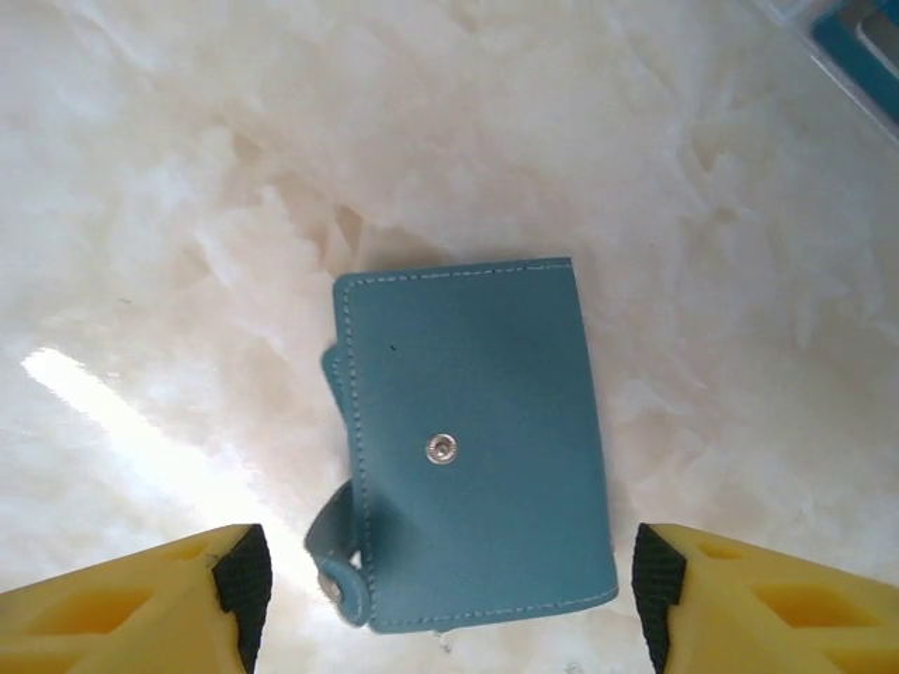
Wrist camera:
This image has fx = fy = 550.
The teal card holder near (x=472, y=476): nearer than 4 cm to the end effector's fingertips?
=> Nope.
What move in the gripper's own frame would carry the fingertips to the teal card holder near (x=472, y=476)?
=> 0.6 cm right, 3.2 cm down, 5.9 cm forward.
